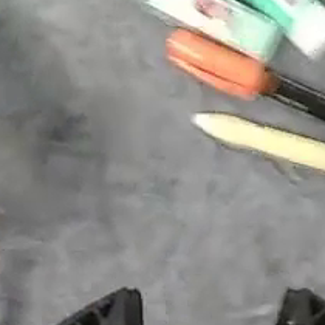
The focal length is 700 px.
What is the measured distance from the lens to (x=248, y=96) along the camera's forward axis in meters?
0.300

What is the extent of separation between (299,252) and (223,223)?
0.112 feet

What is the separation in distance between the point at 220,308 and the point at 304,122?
0.285 feet

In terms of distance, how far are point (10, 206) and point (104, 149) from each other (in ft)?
0.151

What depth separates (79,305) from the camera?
0.289m

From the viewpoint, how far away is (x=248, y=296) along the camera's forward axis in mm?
287

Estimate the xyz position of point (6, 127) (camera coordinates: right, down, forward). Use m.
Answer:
(-0.066, -0.015, 0.303)

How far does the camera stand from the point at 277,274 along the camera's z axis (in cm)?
28.8

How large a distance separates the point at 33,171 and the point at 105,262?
5.0 cm

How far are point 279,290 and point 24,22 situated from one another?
0.159m

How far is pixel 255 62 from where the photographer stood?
292mm

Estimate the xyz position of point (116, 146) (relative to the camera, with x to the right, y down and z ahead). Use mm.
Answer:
(-19, -7, 300)

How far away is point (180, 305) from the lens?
0.287 meters

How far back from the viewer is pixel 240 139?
293 millimetres

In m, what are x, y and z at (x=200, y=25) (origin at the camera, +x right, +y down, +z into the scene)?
(0.016, -0.056, 0.291)

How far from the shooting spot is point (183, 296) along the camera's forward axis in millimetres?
288

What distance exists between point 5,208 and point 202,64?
10.2 cm

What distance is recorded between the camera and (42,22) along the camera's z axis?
12.25 inches
